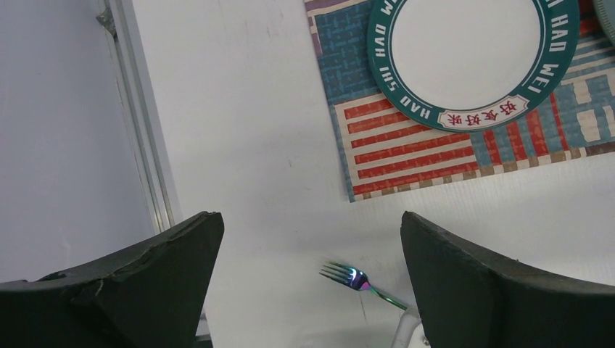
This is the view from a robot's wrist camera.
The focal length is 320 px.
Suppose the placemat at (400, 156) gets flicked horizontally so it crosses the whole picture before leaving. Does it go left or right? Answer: left
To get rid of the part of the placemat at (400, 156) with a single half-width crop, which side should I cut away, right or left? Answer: right
